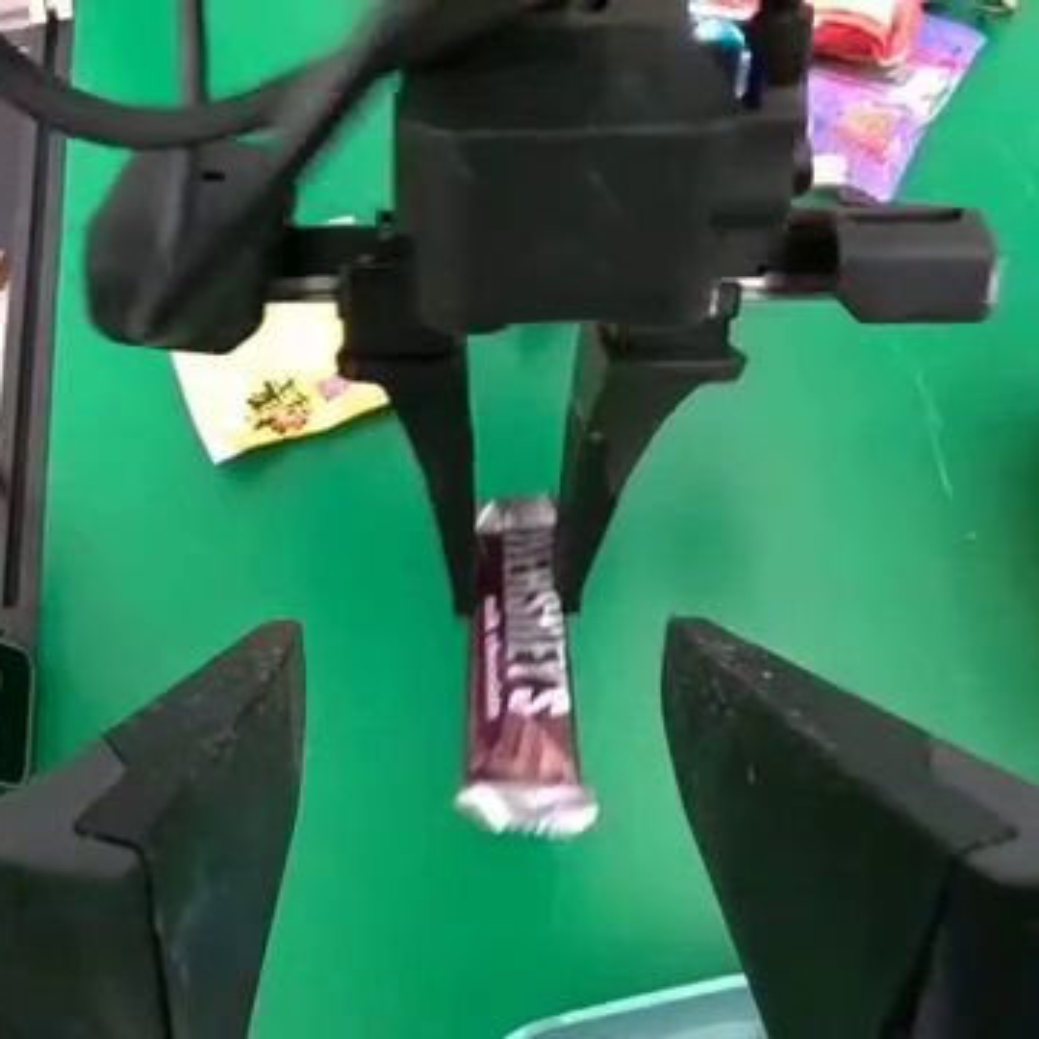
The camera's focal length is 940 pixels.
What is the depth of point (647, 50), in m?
0.140
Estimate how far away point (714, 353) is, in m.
0.199
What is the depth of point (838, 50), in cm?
34.7
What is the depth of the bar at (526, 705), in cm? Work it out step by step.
Real size ≈ 8.5 cm
Edge pixels: (526, 497), (526, 832)
Size in pixels = 832 - 497 = 335 px
Depth = focal length × real size / size in pixels = 940 × 8.5 / 335 = 23.9 cm
